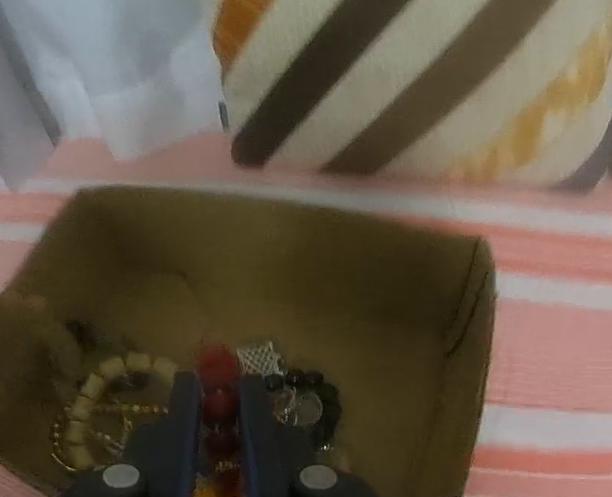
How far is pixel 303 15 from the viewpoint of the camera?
336mm

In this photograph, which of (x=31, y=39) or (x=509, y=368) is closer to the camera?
(x=509, y=368)

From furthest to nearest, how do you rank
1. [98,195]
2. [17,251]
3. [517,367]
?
[17,251] → [98,195] → [517,367]

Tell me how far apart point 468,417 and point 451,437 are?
2.9 cm

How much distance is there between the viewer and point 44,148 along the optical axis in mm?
537

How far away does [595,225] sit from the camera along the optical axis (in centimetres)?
36.5

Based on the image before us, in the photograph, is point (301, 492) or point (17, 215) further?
point (17, 215)

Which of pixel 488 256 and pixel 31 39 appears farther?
pixel 31 39

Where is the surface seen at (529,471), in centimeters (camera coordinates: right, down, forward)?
(14.4, 13.1, 23.7)

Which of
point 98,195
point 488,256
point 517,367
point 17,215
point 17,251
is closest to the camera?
point 488,256

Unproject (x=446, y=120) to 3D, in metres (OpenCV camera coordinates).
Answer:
(0.119, -0.104, 0.362)

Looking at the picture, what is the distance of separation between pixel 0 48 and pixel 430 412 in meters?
0.589

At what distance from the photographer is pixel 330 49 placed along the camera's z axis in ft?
1.137

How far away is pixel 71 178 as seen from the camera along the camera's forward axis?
1.633 ft

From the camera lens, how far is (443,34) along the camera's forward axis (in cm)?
31.9

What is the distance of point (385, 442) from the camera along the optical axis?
262 millimetres

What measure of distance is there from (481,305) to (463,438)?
0.240 ft

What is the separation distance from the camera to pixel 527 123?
1.139ft

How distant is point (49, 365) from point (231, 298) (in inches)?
5.88

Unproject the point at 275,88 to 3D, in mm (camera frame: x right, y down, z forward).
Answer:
(-23, -138, 385)

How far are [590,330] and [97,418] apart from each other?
0.351 metres

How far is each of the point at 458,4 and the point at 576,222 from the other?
211 mm

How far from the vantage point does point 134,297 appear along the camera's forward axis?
35.3 centimetres
